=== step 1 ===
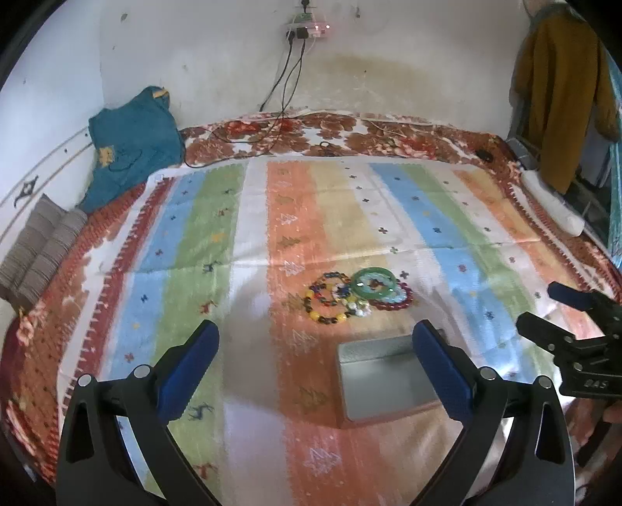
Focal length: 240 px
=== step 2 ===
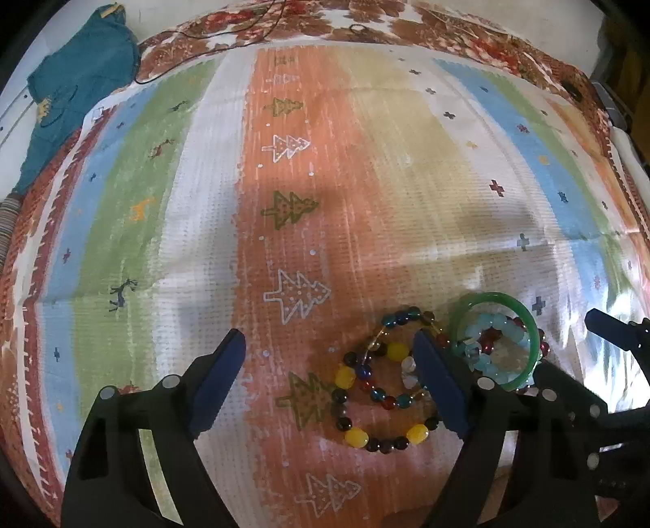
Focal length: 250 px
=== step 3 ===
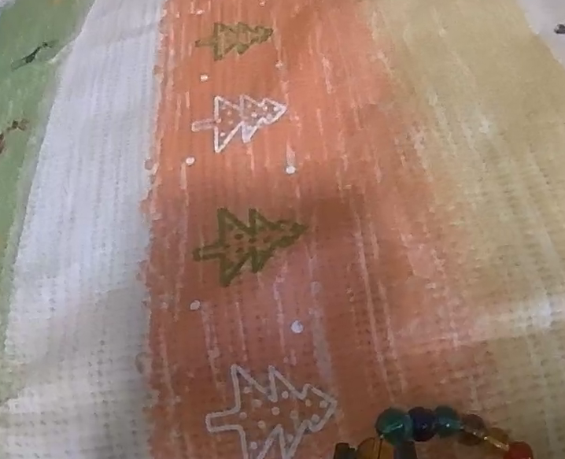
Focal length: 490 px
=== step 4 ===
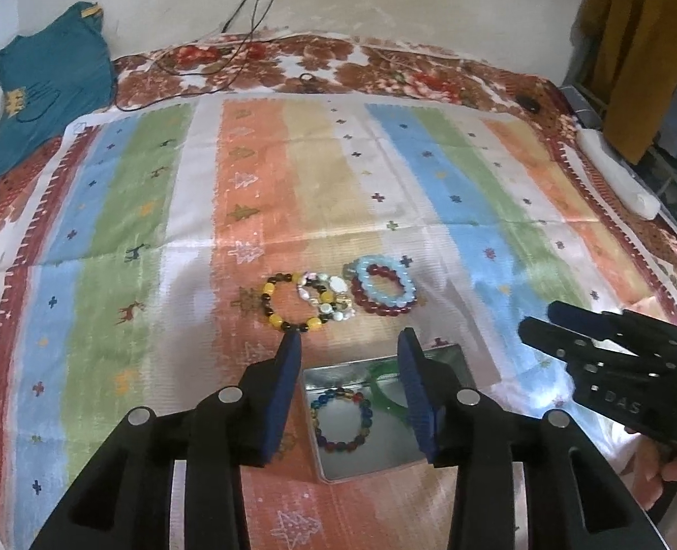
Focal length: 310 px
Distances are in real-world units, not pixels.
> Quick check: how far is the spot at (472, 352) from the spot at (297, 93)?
642 millimeters
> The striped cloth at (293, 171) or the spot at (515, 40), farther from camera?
the spot at (515, 40)
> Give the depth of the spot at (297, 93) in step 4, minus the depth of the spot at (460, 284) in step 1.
238 millimeters
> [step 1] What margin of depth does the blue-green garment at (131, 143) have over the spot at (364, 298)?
242 millimeters
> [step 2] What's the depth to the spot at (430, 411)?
134 millimeters
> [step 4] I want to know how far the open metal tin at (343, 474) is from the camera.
236 millimeters
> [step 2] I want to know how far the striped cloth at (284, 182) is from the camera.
189 millimeters
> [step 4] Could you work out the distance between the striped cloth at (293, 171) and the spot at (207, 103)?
305 millimeters
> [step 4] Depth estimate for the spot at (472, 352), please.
323 millimeters
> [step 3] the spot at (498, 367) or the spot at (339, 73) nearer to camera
the spot at (498, 367)
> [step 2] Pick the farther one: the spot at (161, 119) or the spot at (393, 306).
the spot at (161, 119)
